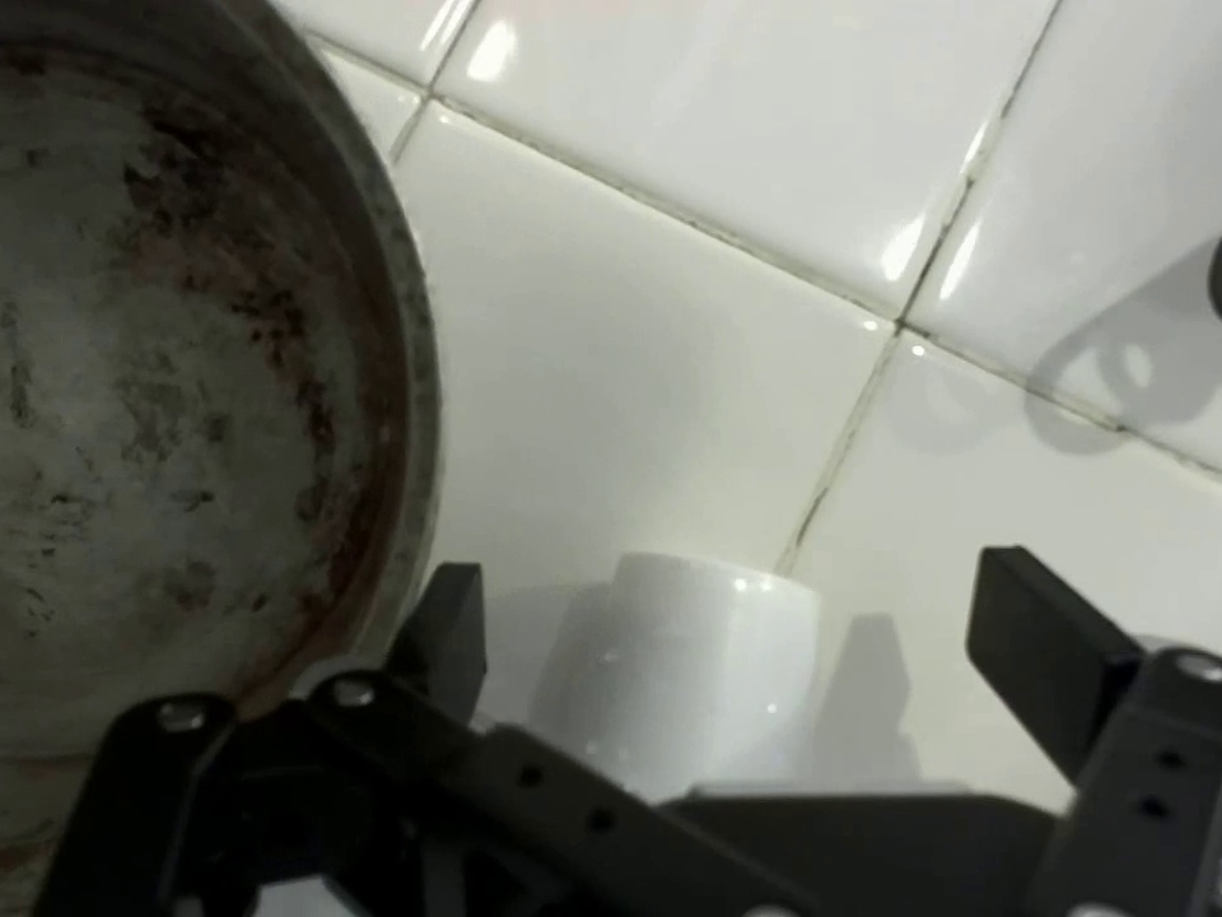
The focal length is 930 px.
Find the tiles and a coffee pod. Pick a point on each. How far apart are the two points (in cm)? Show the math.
Tiles: pixel (623, 382), depth: about 19.3 cm
Coffee pod: pixel (690, 669), depth: about 18.3 cm
Gap in the image plane: about 5.8 cm
Depth gap = 19.3 - 18.3 = 1.0 cm
Straight-line distance = sqrt(gap in the image plane^2 + depth gap^2) = sqrt(5.8^2 + 1.0^2) = 5.9 cm
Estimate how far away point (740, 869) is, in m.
0.075
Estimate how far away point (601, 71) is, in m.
0.201
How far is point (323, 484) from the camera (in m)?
0.184
